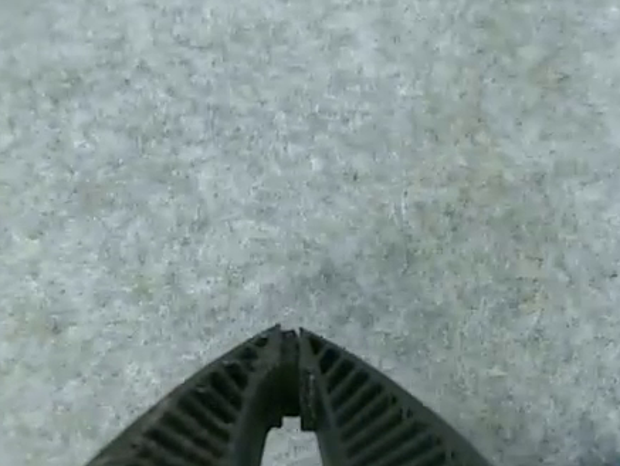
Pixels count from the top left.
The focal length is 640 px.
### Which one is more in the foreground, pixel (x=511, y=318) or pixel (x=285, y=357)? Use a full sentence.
From the camera's viewpoint, the closer of pixel (x=511, y=318) and pixel (x=285, y=357) is pixel (x=285, y=357).

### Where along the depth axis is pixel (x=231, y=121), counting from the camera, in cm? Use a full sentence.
The range from the camera to pixel (x=231, y=121) is 19.3 centimeters.

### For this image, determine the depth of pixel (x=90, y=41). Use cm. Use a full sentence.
Pixel (x=90, y=41) lies at roughly 19.4 centimeters from the camera.

